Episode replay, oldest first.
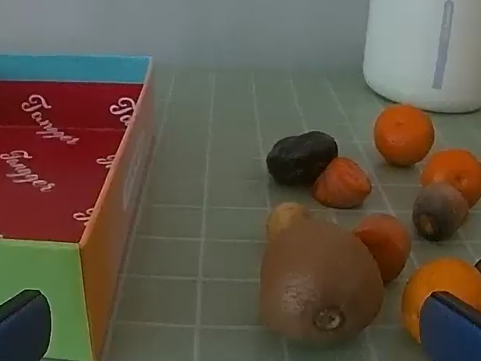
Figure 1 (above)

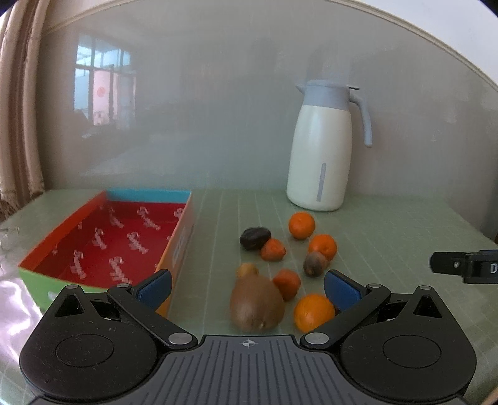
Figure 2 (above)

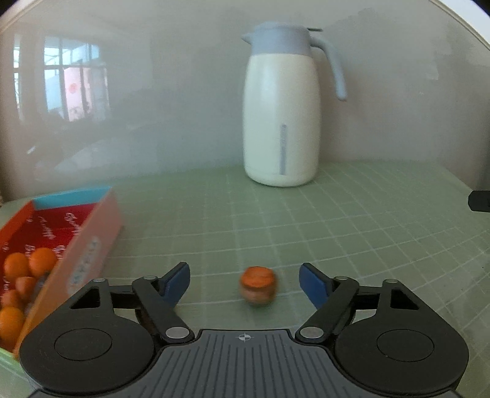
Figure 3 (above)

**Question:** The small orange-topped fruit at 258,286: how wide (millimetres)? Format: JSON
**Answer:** {"result_mm": 30}

